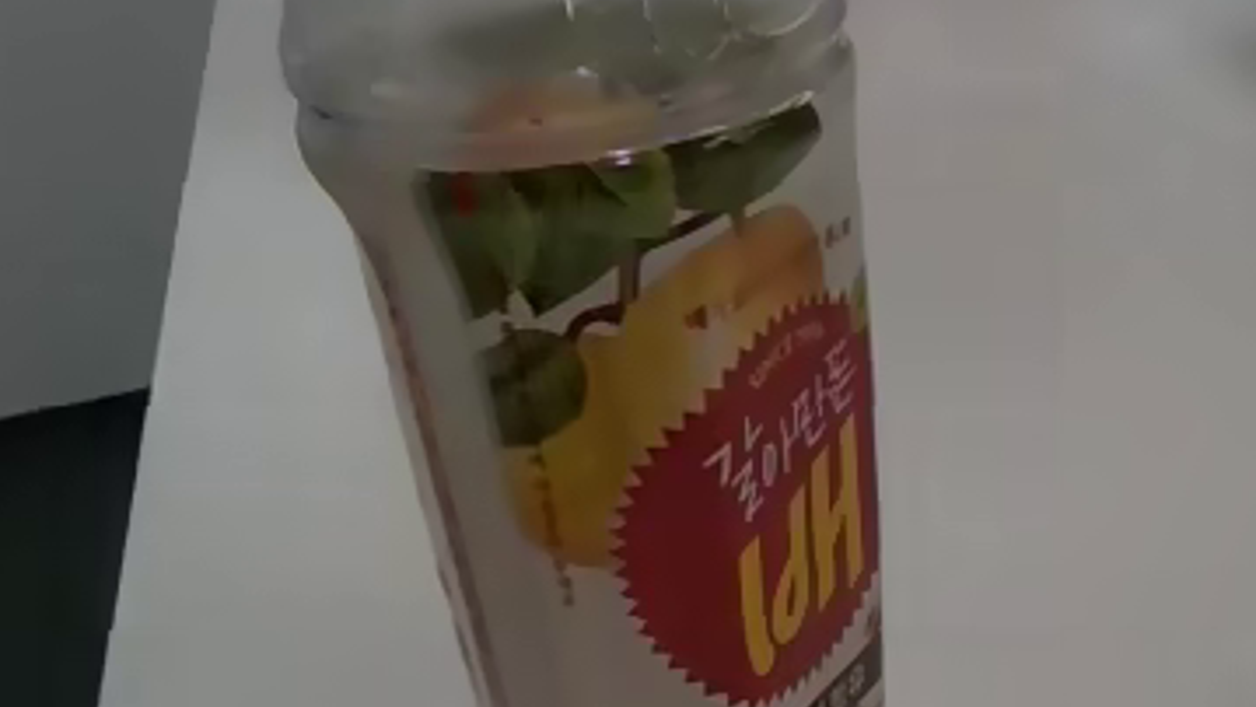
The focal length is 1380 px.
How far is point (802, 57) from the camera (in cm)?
15.1
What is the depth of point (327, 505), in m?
0.330
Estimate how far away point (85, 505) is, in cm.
167.7
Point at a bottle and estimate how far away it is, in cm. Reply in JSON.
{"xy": [586, 99], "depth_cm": 13.8}
